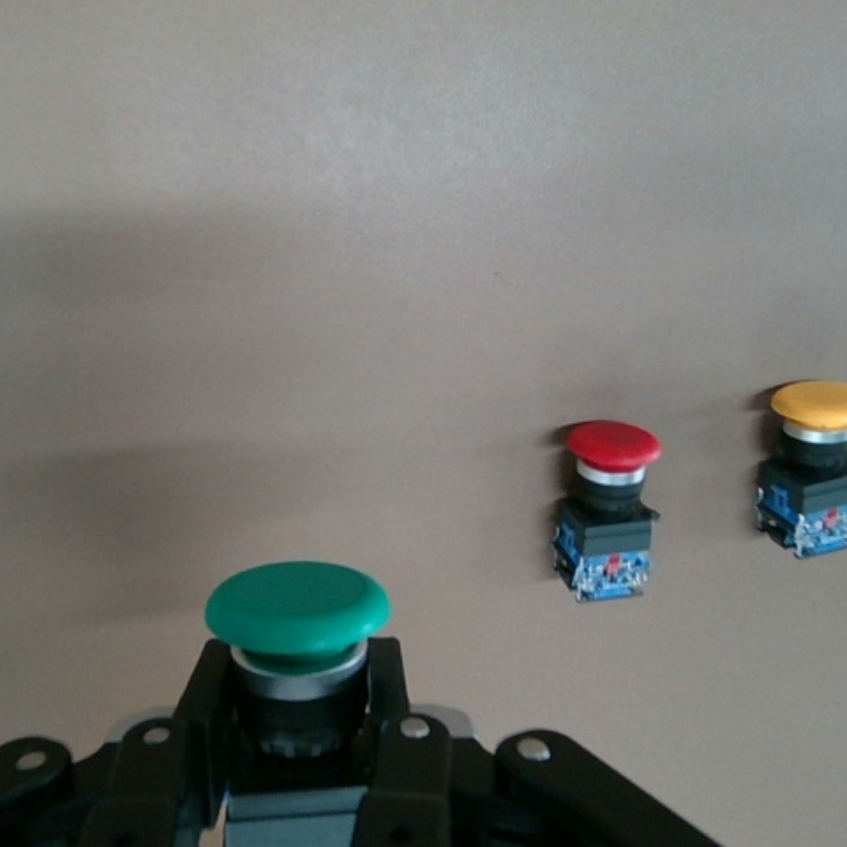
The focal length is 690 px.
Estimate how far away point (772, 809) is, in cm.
41.2
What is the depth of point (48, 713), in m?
0.326
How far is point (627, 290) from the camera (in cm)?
29.3
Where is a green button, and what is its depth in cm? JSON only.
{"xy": [293, 613], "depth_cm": 13.5}
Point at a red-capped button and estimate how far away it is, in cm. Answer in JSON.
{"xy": [611, 445], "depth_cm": 29.2}
